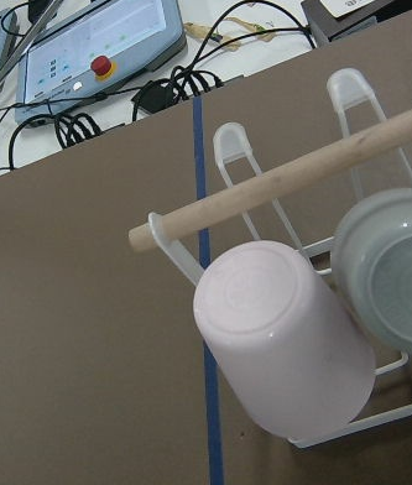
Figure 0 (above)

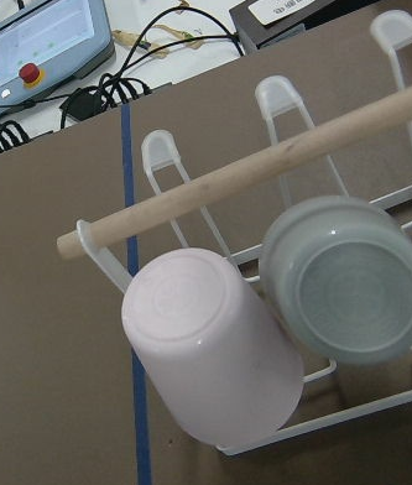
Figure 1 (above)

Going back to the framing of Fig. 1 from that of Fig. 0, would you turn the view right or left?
right
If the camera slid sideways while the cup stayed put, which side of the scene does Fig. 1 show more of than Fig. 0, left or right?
right
